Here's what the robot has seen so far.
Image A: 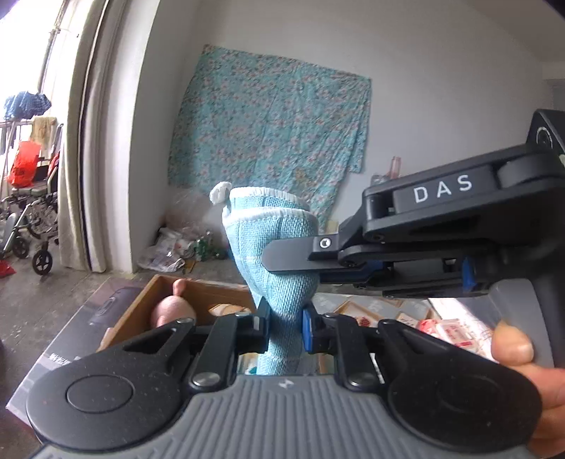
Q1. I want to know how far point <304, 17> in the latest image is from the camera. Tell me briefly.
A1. The camera is 143.7 centimeters from point <304, 17> in the latest image.

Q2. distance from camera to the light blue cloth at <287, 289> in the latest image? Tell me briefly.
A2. About 12.3 centimeters from the camera.

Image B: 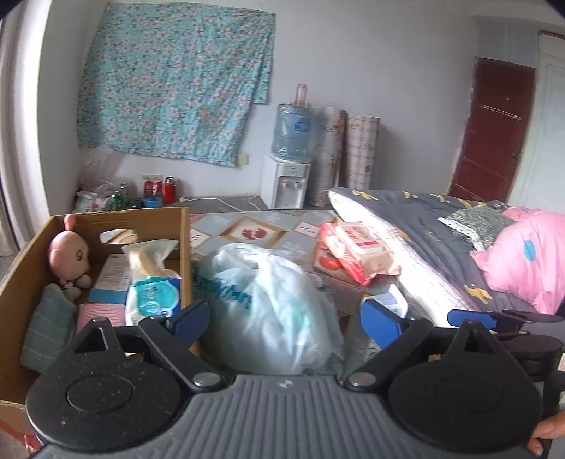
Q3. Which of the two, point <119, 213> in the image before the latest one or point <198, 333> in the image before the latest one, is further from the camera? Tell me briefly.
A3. That would be point <119, 213> in the image before the latest one.

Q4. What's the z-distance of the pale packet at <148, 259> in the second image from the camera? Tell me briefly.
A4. 40.7 centimeters.

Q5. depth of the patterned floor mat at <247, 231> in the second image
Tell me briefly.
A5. It's about 63.5 centimeters away.

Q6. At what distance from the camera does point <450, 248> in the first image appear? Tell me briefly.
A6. About 9.5 centimeters from the camera.

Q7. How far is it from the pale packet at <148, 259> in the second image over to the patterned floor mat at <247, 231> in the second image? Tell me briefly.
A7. 27.3 centimeters or so.

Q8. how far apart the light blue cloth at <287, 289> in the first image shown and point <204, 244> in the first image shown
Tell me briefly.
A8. My estimate is 184.8 centimeters.

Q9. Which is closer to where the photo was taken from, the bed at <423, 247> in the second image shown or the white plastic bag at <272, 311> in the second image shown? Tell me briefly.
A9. The white plastic bag is nearer the lens.

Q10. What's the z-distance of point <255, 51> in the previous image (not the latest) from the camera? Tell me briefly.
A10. The depth is 154.0 centimeters.

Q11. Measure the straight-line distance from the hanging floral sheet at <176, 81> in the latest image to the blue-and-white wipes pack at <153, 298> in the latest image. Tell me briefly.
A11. About 173.6 centimeters apart.

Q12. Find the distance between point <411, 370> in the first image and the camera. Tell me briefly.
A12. I'd estimate 6.2 centimeters.

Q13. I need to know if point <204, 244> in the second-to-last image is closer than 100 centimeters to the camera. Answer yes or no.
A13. no

